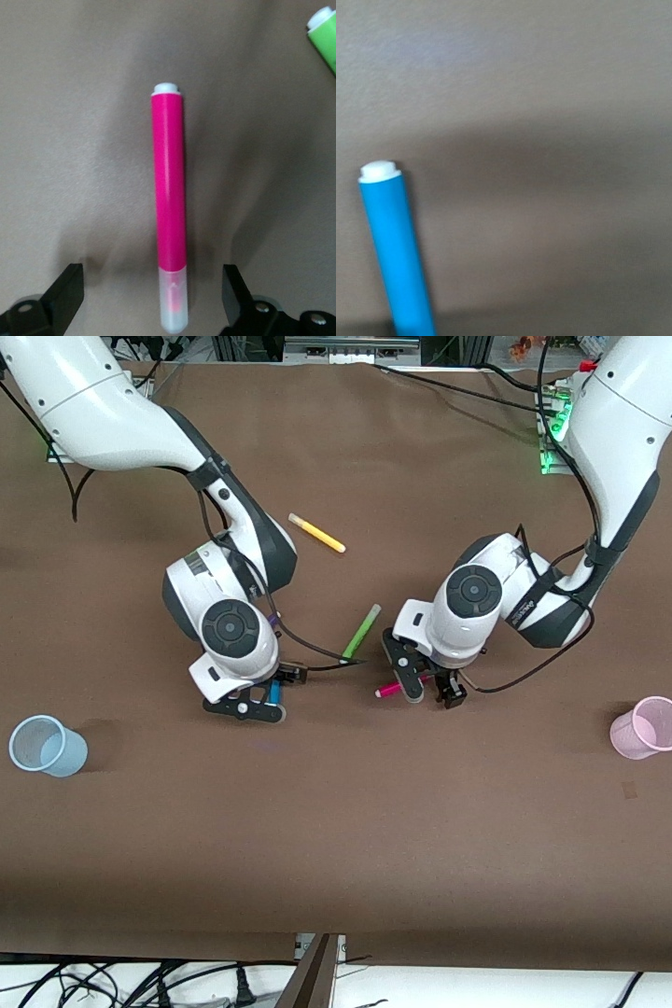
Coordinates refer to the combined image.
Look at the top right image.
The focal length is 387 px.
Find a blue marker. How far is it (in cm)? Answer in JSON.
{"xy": [403, 293], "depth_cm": 15.3}
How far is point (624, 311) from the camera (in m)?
0.17
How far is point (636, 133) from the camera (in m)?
0.15
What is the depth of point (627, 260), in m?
0.16
